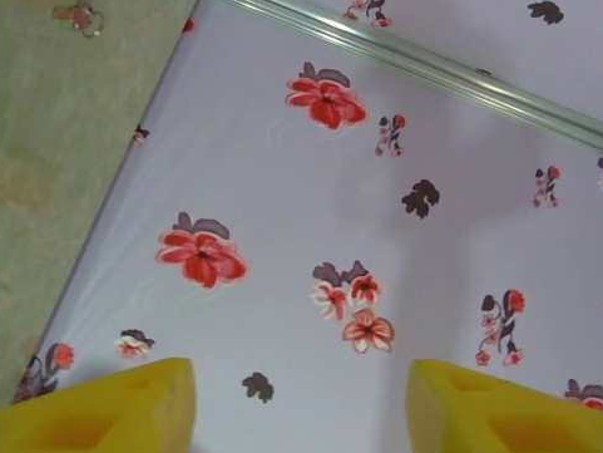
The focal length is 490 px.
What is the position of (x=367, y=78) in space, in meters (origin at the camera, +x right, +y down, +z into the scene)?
(0.097, -0.216, 0.709)

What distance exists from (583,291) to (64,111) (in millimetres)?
712

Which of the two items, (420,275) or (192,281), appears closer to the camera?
(192,281)

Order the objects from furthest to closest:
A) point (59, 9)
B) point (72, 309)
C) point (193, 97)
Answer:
1. point (193, 97)
2. point (72, 309)
3. point (59, 9)

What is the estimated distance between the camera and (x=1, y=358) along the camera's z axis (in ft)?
1.56

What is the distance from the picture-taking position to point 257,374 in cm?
64.2

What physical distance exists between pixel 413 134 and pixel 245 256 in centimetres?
29.8

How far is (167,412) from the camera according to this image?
7.9 cm

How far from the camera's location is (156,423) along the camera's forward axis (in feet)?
0.24

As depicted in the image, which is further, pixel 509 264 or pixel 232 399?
pixel 509 264

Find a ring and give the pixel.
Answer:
(82, 18)

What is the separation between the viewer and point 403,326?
0.68 metres

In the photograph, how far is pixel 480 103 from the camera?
0.73 meters

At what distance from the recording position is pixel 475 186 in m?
0.72

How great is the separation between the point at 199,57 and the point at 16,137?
382 mm

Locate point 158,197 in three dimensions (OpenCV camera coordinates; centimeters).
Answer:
(-18.9, -3.9, 64.8)

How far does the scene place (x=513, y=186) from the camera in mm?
724

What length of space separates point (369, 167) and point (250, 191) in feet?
0.56
